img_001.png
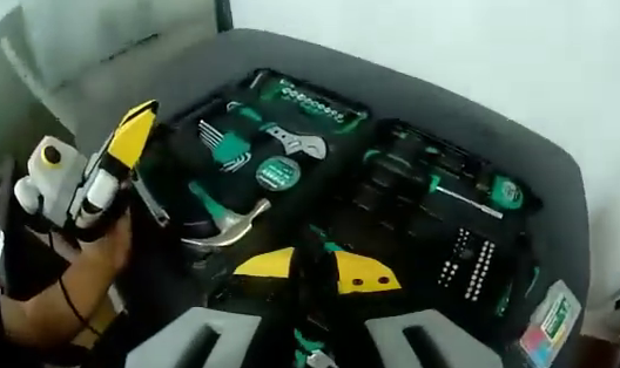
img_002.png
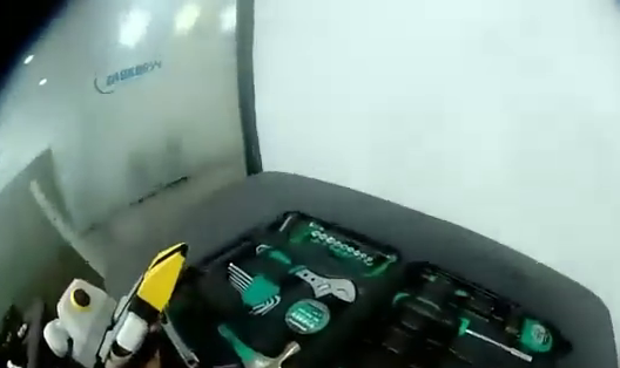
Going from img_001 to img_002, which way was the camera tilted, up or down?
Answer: up
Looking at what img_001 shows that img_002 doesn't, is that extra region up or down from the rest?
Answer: down
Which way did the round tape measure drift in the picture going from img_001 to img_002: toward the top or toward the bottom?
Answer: toward the bottom
